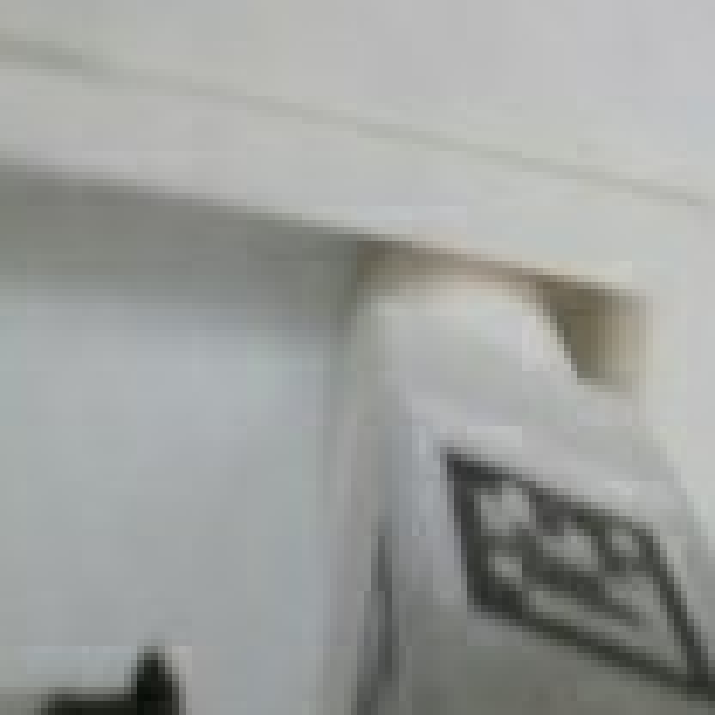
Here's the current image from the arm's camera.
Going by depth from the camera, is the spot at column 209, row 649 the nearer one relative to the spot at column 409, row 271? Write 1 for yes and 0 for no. 0
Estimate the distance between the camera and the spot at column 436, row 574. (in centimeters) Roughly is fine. 7 cm
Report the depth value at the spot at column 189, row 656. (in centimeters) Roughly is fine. 16 cm
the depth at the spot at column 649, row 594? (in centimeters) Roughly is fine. 8 cm
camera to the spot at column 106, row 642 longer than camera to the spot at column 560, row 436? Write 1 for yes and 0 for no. 1
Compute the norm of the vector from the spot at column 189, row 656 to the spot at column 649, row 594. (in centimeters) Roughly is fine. 9 cm
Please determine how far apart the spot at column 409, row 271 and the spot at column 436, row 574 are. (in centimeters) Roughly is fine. 6 cm
